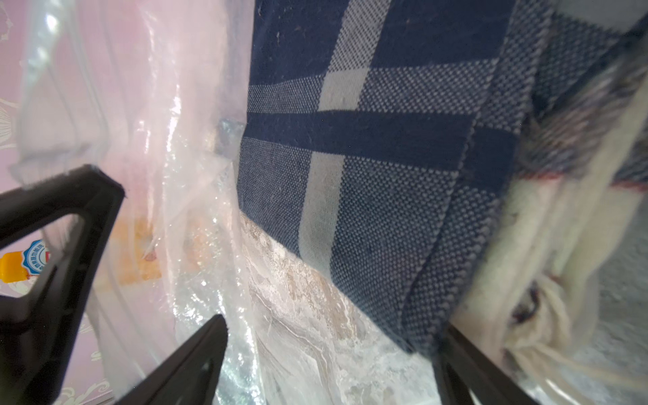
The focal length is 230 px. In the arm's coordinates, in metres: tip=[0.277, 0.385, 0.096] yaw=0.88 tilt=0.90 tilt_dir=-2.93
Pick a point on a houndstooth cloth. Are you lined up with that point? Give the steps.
Houndstooth cloth: at (390, 95)
Where the gripper would land, going straight down: (361, 309)
Gap right in the image: about 0.016 m
Gap up in the image: about 0.097 m
Image right, in the arm's axes = (cos(yaw), sin(yaw)) = (cos(0.88), sin(0.88)) = (0.637, 0.771)
Image up, in the arm's axes = (-sin(yaw), cos(yaw)) = (-0.771, 0.637)
Move = gap right * image right + gap up * image up = 0.016 * (0.637, 0.771) + 0.097 * (-0.771, 0.637) = (-0.065, 0.074) m
Target = tip + move = (0.277, 0.385) + (-0.065, 0.074) = (0.212, 0.459) m
Distance to move = sqrt((-0.065)^2 + 0.074^2) = 0.098 m
Lined up (within 0.02 m)? 0.098 >= 0.02, so no
